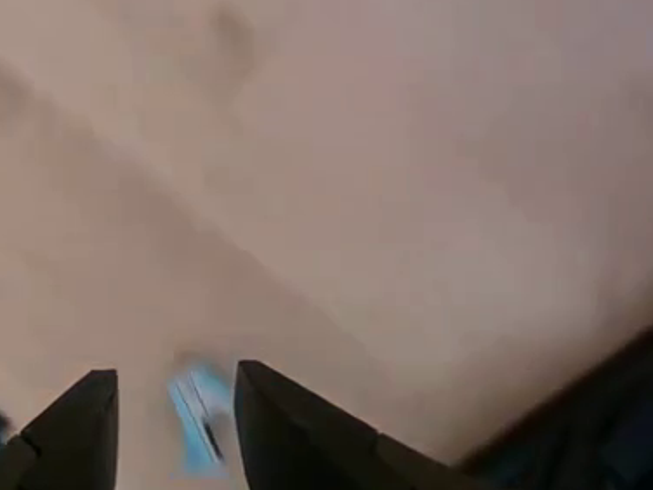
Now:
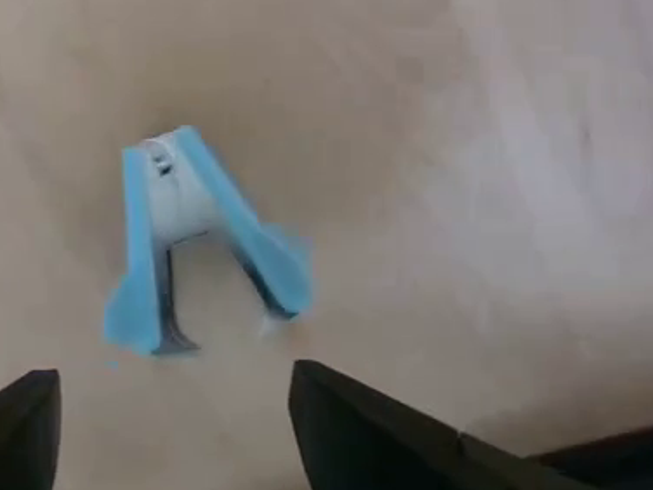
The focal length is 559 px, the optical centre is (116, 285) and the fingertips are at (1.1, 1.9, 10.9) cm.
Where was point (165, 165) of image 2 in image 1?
[188, 388]
